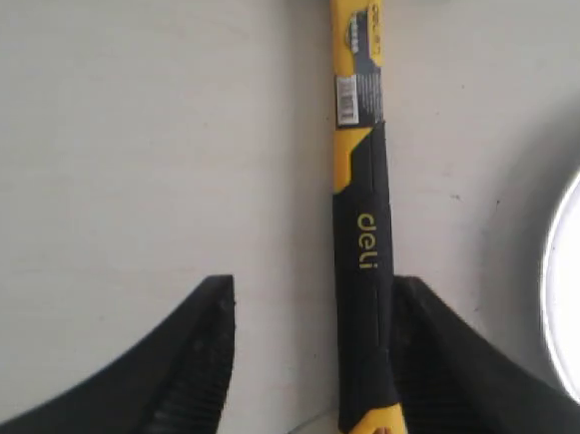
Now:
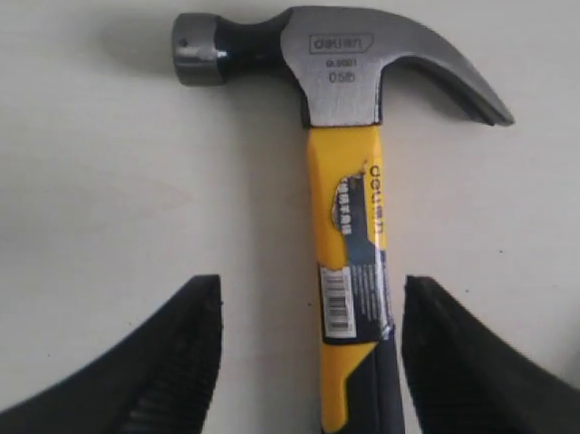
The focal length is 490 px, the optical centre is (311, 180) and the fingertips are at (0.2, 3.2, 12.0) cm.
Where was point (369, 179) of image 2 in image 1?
[372, 14]
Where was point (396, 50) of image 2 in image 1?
out of view
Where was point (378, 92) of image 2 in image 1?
out of view
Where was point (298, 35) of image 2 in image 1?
out of view
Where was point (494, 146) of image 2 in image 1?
[461, 11]
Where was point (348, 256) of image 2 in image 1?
[355, 69]
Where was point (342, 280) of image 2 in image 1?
[351, 85]
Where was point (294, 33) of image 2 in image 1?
out of view
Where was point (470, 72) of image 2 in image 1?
out of view
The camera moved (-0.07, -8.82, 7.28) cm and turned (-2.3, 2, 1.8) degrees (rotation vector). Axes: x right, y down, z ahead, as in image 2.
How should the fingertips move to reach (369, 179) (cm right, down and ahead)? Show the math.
Same point in image 1: (372, 14)
Lens distortion: small
Without the rotation = (372, 14) rotated by (2.3, -2, -1.8) degrees = (350, -9)
Disparity in y = -9 - 179 = -188 px
Pixels from centre = -9 - 180 = -189 px
Depth = (focal length * move down - pixels from centre * move ahead) / disparity = (490 * (-8.82) - (-189) * 7.28) / (-188) = (-4321.8 - (-1375.92)) / (-188) = -2945.88 / (-188) = 15.7 cm
Right of the camera = (x - centre x) * depth / focal length = (369 - 311) * 15.7 / 490 = 1.9 cm
Down from the camera = (y - centre y) * depth / focal length = (179 - 180) * 15.7 / 490 = 0.0 cm
Offset = (right, down, depth) - fingertips = (1.9, 0.0, 15.7) - (0.2, 3.2, 12.0) = (1.7, -3.2, 3.7) cm
Between the fingers? no
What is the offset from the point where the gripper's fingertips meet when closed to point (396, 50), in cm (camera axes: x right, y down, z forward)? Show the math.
Same point in image 1: out of view, so can't triangulate
Estimated depth ≈ 15.4 cm
Right of the camera = (x - centre x) * depth / focal length = (396 - 311) * 15.4 / 490 = 2.7 cm
Down from the camera = (y - centre y) * depth / focal length = (50 - 180) * 15.4 / 490 = -4.1 cm
Offset = (right, down, depth) - fingertips = (2.7, -4.1, 15.4) - (0.2, 3.2, 12.0) = (2.5, -7.3, 3.4) cm
Between the fingers? no
